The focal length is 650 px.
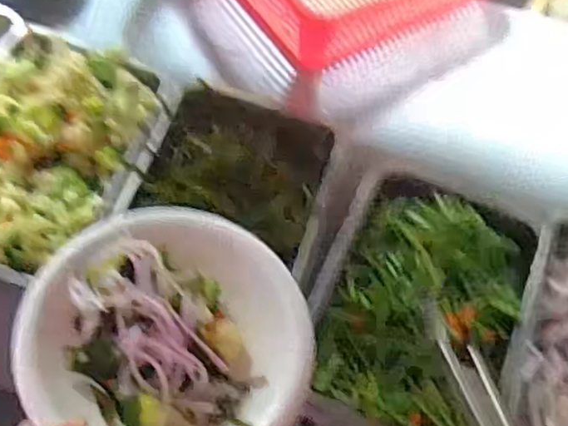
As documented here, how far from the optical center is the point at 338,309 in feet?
2.09

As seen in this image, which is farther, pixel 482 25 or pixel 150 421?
pixel 482 25

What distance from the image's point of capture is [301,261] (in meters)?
0.65

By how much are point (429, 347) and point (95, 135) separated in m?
0.40

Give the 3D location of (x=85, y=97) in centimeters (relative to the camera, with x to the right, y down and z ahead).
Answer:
(-21.2, -12.0, 68.2)

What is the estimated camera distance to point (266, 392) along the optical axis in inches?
18.01

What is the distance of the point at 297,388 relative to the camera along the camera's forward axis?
0.46 meters

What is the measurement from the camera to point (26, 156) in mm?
652

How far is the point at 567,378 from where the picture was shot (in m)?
0.62

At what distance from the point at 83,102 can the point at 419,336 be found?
41.5 centimetres

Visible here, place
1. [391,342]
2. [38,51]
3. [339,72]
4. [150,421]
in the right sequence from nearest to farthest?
1. [150,421]
2. [391,342]
3. [38,51]
4. [339,72]

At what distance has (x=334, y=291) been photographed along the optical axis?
0.65 metres

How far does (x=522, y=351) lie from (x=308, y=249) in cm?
22.2

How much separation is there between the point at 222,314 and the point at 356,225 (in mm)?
243

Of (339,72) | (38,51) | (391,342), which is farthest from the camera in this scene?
(339,72)

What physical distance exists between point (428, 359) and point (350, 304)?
0.09 m

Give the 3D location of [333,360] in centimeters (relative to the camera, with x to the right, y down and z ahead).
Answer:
(4.5, 14.1, 61.0)

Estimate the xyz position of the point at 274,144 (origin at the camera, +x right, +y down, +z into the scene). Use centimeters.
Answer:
(-1.4, -7.2, 72.8)

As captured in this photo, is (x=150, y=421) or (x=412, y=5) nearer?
(x=150, y=421)

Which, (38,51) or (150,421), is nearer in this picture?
(150,421)

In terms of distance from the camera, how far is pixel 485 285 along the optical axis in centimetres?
67.1

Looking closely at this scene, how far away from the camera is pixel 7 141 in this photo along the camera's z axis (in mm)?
642

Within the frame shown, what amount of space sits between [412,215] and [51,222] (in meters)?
0.37
